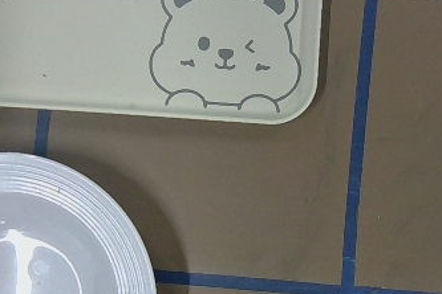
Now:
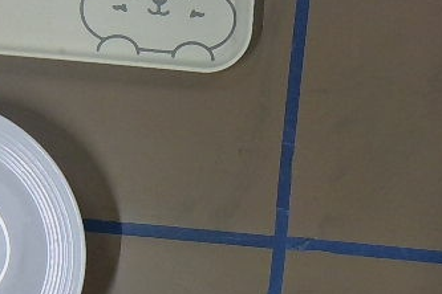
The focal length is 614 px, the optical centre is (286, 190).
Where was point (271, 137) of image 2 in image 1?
[336, 186]
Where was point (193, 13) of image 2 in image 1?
[258, 67]
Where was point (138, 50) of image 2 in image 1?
[205, 104]
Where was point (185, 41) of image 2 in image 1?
[250, 94]
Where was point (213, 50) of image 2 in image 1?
[278, 102]
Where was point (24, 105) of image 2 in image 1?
[96, 159]
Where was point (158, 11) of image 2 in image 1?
[224, 65]
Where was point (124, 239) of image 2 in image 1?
[192, 289]
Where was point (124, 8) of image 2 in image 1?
[191, 63]
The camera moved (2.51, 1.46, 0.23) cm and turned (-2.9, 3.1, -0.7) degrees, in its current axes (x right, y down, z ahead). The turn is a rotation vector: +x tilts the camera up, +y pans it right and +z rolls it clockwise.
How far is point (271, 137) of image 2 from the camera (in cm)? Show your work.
In image 1: (336, 186)
Lens distortion: small
Without the rotation = (336, 186) rotated by (2.9, -3.1, 0.7) degrees = (303, 155)
Parallax in x = 303 - 271 = 32 px
Pixels from centre = 303 - 286 = 17 px
Depth = (focal length × move right - pixels from centre × move ahead) / parallax = (614 × 2.51 - 17 × 0.23) / 32 = (1541.14 - 3.91) / 32 = 1537.23 / 32 = 48.0 cm
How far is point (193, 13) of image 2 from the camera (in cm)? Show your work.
In image 1: (258, 67)
Lens distortion: small
Without the rotation = (258, 67) rotated by (2.9, -3.1, 0.7) degrees = (226, 33)
Parallax in x = 226 - 193 = 33 px
Pixels from centre = 226 - 286 = -60 px
Depth = (focal length × move right - pixels from centre × move ahead) / parallax = (614 × 2.51 - (-60) × 0.23) / 33 = (1541.14 - (-13.8)) / 33 = 1554.94 / 33 = 47.1 cm
